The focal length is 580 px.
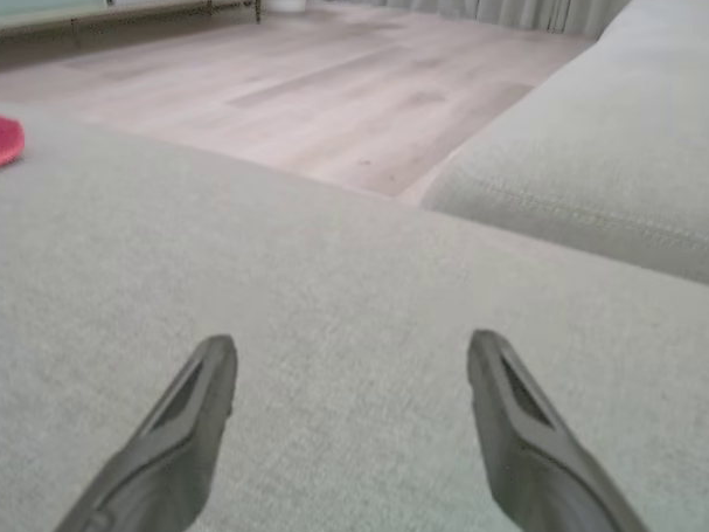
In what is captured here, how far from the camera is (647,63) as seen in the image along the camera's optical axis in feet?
2.475

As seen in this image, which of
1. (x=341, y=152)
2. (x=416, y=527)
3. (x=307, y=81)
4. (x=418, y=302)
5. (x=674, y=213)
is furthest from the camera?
(x=307, y=81)

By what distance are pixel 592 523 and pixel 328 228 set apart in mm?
228

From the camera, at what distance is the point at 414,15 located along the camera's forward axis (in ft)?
11.400

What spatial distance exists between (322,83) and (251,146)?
2.214 ft

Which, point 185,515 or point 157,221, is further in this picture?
point 157,221

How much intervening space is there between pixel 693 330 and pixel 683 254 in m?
0.211

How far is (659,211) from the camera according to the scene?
0.429 meters

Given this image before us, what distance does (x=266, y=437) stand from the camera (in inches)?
6.17

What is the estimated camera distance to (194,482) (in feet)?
0.271

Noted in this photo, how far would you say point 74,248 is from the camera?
244 millimetres

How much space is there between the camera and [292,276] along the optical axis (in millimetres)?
234

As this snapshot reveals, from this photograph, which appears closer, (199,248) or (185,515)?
(185,515)

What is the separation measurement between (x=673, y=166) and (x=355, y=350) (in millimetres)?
383

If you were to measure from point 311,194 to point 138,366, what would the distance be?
17.3cm

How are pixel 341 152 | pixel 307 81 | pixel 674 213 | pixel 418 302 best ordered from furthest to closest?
pixel 307 81 > pixel 341 152 > pixel 674 213 > pixel 418 302

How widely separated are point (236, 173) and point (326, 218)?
0.271 feet

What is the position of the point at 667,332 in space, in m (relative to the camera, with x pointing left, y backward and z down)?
(-0.122, -0.224, 0.026)

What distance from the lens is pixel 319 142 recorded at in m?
1.518

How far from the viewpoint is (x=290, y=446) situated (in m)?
0.155

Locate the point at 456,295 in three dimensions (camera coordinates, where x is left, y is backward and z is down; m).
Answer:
(-0.041, -0.233, 0.012)

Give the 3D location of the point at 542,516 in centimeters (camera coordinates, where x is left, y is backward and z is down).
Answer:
(-2.4, -7.2, 3.2)

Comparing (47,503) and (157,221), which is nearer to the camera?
(47,503)
